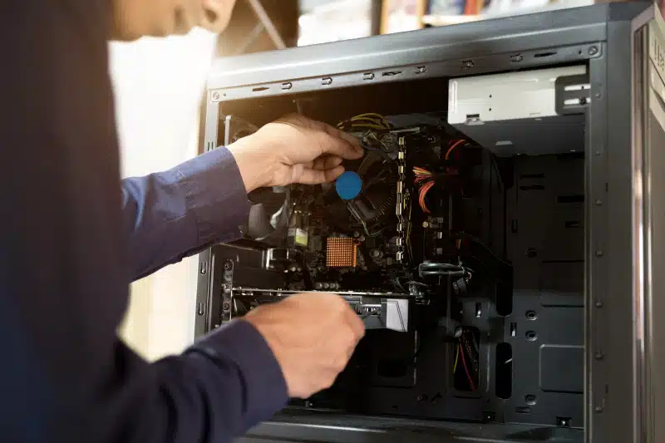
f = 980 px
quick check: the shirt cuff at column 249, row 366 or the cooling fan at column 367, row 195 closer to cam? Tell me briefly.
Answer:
The shirt cuff, it seems.
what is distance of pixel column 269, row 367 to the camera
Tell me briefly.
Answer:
It's about 80.3 cm away.
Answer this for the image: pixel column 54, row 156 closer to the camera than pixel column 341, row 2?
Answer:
Yes
